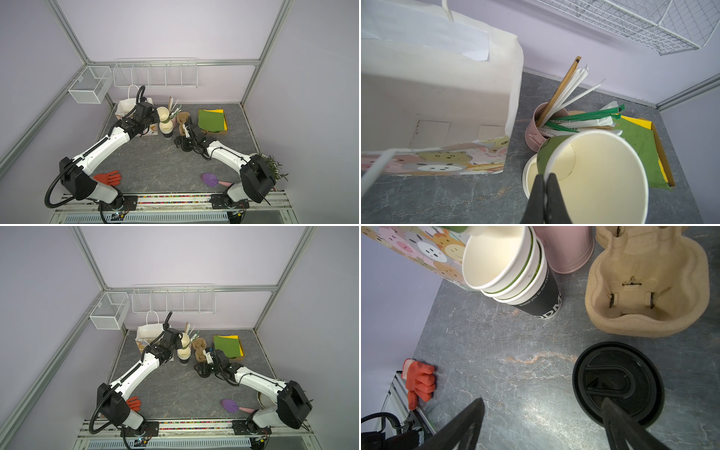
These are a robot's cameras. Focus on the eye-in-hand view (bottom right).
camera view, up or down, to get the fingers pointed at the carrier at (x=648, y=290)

up

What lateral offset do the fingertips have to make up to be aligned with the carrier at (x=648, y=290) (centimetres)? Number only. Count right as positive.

14.4

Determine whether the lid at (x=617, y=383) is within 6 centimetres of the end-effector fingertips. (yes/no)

No

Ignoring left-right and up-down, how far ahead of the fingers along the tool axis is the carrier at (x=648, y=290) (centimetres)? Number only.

11.2

